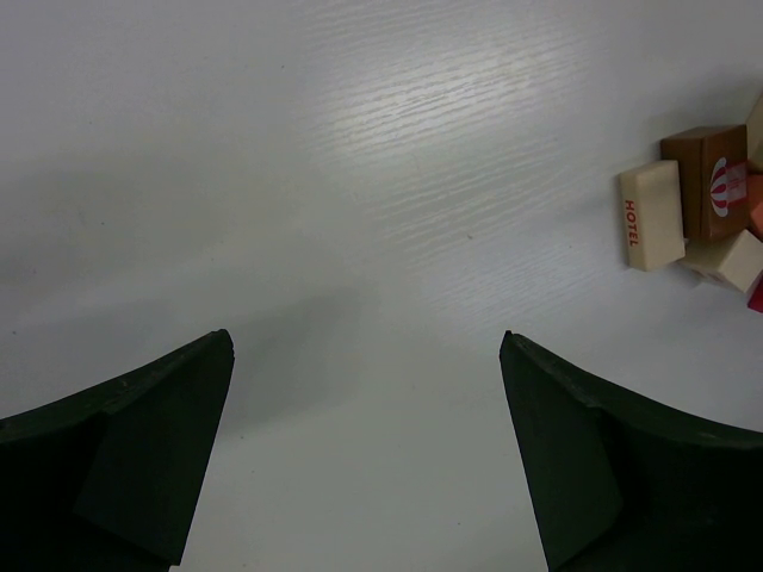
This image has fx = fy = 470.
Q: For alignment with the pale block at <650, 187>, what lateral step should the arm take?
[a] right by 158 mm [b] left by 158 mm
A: [a]
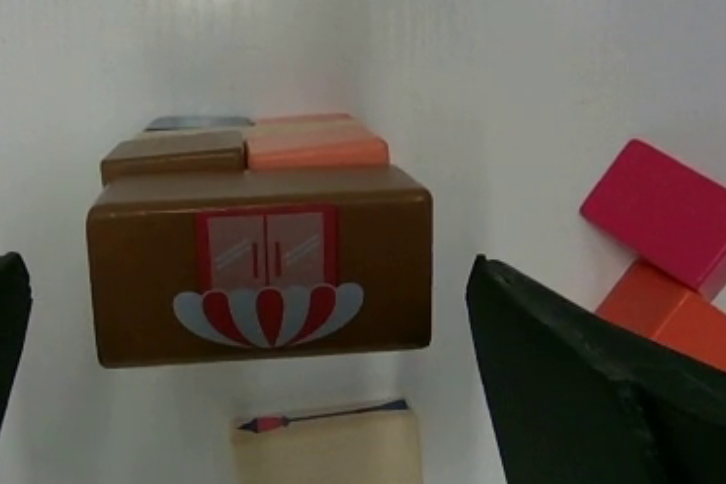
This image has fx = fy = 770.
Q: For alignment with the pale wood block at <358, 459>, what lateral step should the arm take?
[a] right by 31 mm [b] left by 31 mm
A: [a]
